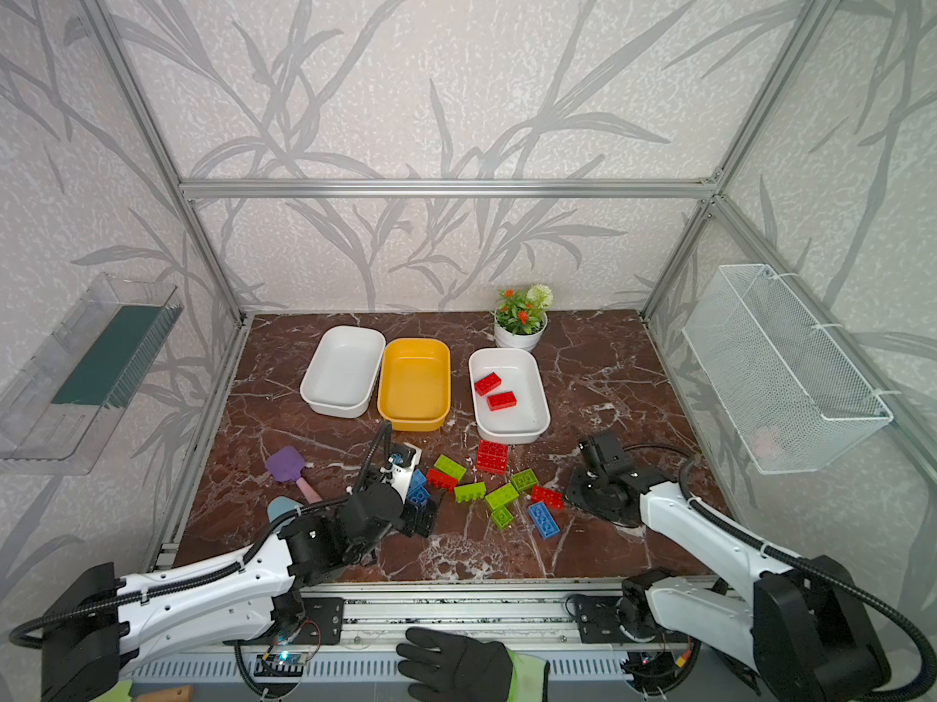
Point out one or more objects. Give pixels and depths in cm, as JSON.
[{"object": "small green lego square", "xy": [502, 517], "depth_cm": 85.1}, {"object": "red lego brick", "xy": [483, 386], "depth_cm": 103.9}, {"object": "green lego square", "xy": [525, 479], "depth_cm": 90.1}, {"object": "large red lego brick", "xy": [491, 457], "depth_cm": 94.2}, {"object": "purple pink toy spatula", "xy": [284, 464], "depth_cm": 94.0}, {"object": "yellow rectangular bin", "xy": [413, 394], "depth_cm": 104.8}]
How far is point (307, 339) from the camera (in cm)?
117.6
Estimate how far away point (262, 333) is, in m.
1.193
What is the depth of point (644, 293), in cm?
122.5
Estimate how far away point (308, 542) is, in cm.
56.8
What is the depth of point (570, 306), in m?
1.267
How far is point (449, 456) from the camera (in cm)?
95.0
